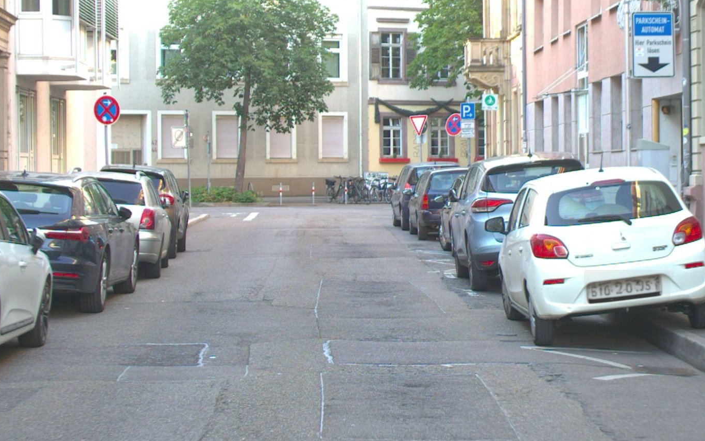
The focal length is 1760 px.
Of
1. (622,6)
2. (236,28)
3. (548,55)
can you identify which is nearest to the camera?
(622,6)

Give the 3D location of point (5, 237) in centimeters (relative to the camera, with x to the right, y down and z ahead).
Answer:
(-253, 12, 1291)

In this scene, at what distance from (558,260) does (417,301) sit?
5.31 m

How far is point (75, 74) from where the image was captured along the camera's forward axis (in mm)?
36513

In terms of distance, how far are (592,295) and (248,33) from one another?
56919 millimetres

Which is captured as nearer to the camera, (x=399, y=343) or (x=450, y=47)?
(x=399, y=343)

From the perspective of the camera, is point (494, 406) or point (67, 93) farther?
point (67, 93)

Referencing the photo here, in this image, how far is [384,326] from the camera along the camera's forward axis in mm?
17507

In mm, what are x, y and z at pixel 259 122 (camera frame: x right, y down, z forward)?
(-3800, -3987, 72373)

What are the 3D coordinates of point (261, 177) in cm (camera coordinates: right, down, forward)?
(-403, -188, 7855)

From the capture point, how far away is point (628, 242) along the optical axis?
15.1 meters

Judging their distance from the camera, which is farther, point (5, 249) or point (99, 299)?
point (99, 299)

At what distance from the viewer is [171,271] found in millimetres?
25108

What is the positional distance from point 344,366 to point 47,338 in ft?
9.52

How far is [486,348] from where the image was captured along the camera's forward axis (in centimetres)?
1557

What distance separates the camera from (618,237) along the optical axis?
15071 millimetres

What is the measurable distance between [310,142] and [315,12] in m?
9.95

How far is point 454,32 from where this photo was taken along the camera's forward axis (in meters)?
74.1

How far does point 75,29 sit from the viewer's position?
120 feet

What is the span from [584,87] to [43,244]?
85.8 feet

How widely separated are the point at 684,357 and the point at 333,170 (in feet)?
213

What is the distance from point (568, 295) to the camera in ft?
49.6

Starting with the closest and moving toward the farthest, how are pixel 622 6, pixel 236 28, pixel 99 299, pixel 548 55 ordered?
pixel 99 299 → pixel 622 6 → pixel 548 55 → pixel 236 28
